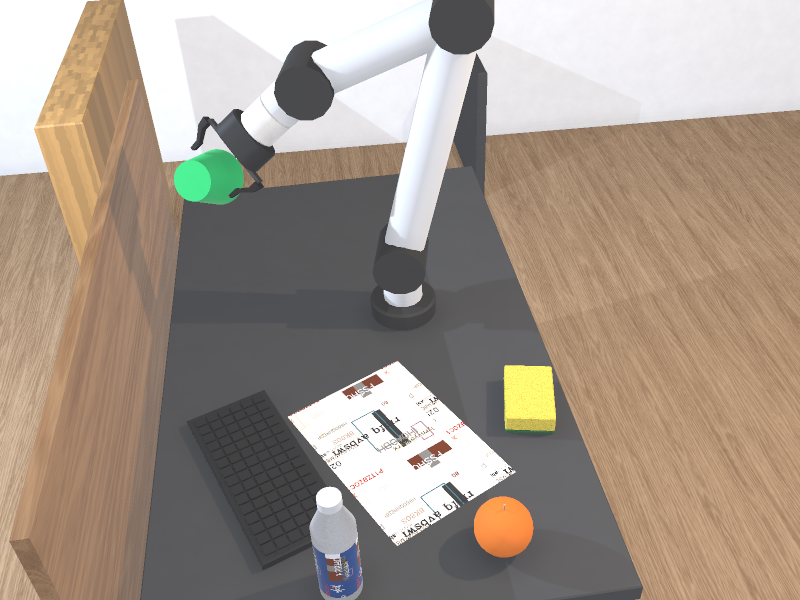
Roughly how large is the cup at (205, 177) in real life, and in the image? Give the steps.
True span ≈ 11.3 cm
Opposite edges: (174, 177), (243, 177)
Apparent span = 243 - 174 = 69 px
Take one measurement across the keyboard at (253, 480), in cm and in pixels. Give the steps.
True span ≈ 12.8 cm
Opposite edges: (224, 496), (305, 454)
Apparent span = sqrt((305 - 224)^2 + (496 - 454)^2) = 91 px
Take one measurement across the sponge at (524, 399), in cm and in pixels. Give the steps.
True span ≈ 7.5 cm
Opposite edges: (504, 399), (554, 399)
Apparent span = 554 - 504 = 50 px
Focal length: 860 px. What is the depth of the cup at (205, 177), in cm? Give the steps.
Distance = focal length * true span / apparent span = 860 * 11.3 / 69 = 140.8 cm
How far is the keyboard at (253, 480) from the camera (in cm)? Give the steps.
Distance = focal length * true span / apparent span = 860 * 12.8 / 91 = 121.0 cm
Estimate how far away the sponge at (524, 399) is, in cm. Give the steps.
Distance = focal length * true span / apparent span = 860 * 7.5 / 50 = 129.0 cm
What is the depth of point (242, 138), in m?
1.337
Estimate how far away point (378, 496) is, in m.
1.217
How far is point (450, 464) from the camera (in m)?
1.258
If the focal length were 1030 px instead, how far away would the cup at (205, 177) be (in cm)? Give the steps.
Distance = focal length * true span / apparent span = 1030 * 11.3 / 69 = 168.7 cm
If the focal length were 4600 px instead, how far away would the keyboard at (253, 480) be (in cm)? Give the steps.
Distance = focal length * true span / apparent span = 4600 * 12.8 / 91 = 647.0 cm
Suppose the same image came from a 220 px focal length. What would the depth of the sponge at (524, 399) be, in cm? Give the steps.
Distance = focal length * true span / apparent span = 220 * 7.5 / 50 = 33.0 cm
